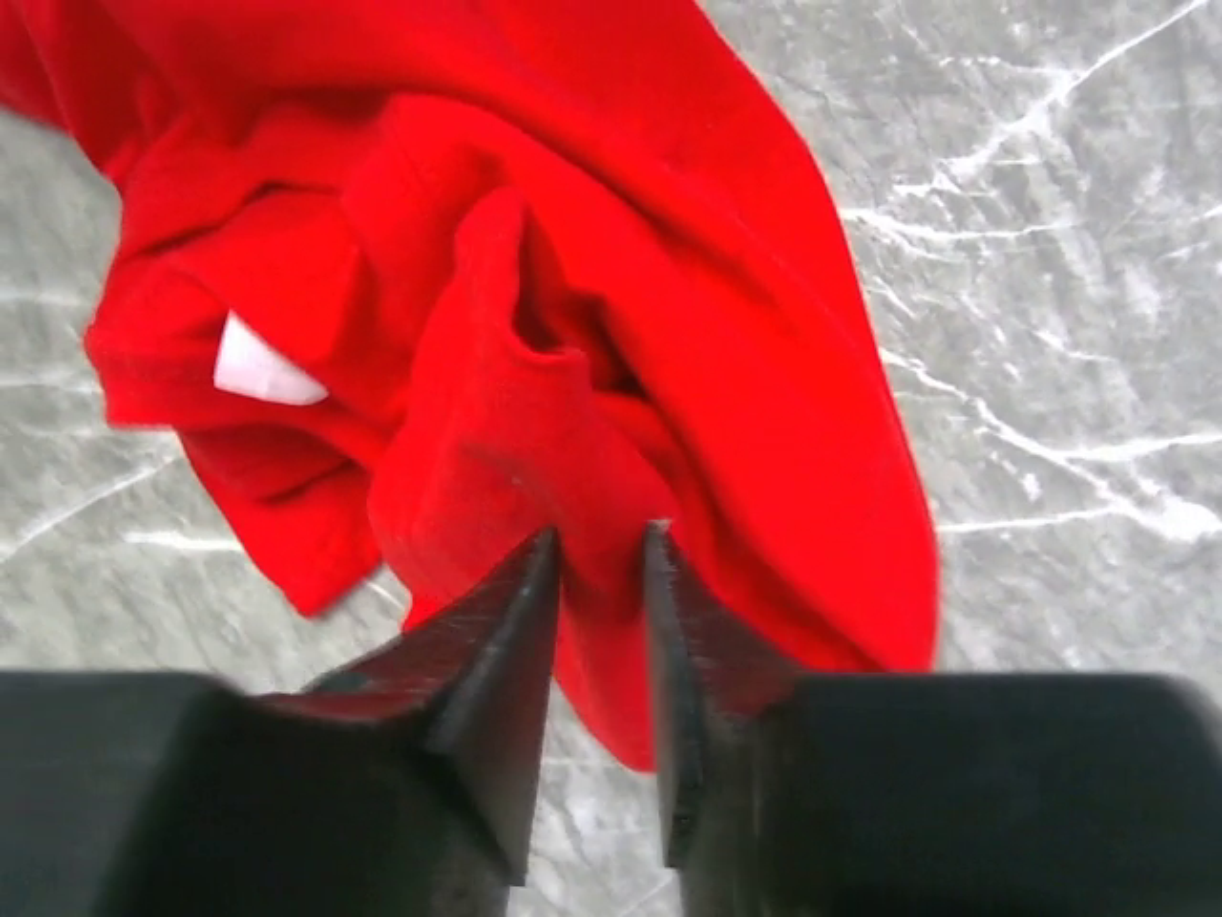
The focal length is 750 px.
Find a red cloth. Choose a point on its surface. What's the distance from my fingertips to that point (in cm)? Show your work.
Where the fingertips would meet: at (598, 548), depth: about 14.9 cm
Red cloth: at (531, 228), depth: about 14.6 cm
Ahead = object depth - fingertip depth = 14.6 - 14.9 = -0.3 cm
Right of the fingertips: about -1.3 cm
Down from the fingertips: about -6.2 cm
Distance = sqrt(ahead^2 + right^2 + down^2) = sqrt((-0.3)^2 + (-1.3)^2 + (-6.2)^2) = 6.3 cm
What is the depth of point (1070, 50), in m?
0.254
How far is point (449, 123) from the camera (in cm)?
15.2
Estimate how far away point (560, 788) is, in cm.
24.4
